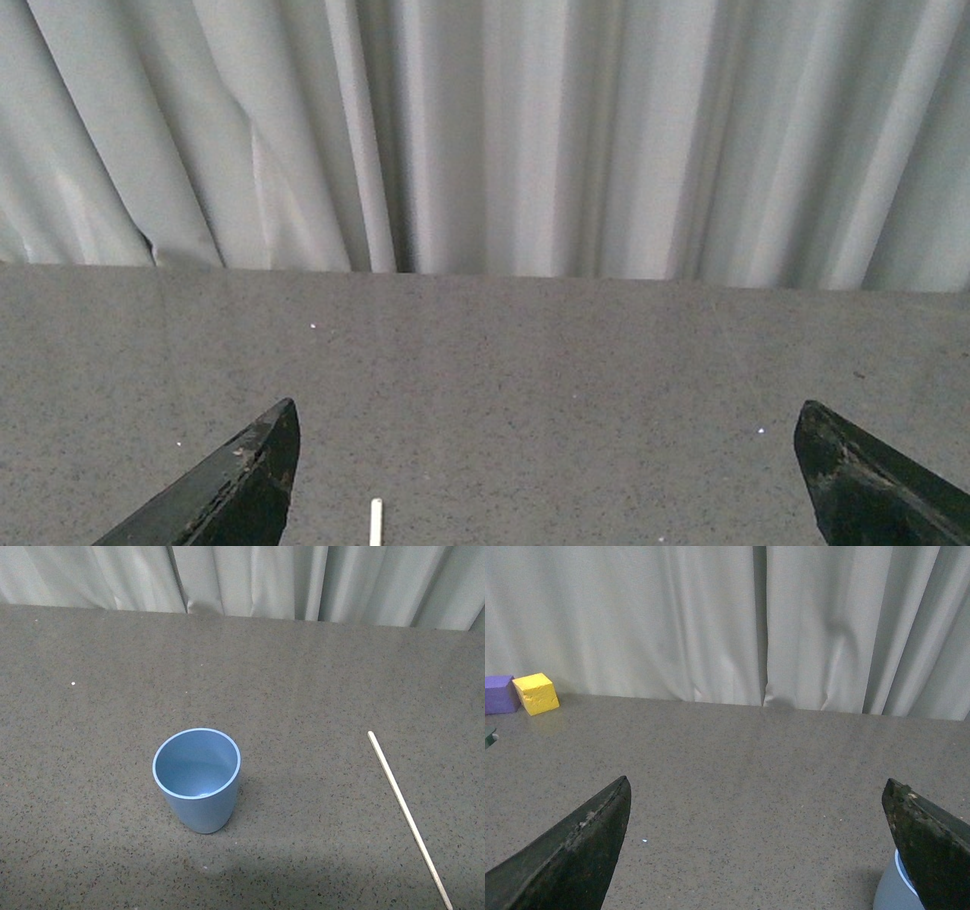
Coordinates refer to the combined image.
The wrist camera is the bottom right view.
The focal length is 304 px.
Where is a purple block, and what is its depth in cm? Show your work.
Pixel: (500, 693)
Opposite edges: (501, 676), (503, 712)
Apparent size = √((503 - 501)² + (712 - 676)²) = 36 px
True size ≈ 7.6 cm
Depth = focal length · true size / apparent size = 304 · 7.6 / 36 = 64.2 cm
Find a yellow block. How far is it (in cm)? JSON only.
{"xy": [536, 693], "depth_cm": 60.0}
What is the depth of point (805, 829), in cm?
41.4
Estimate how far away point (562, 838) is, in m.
0.068
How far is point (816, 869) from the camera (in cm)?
36.7
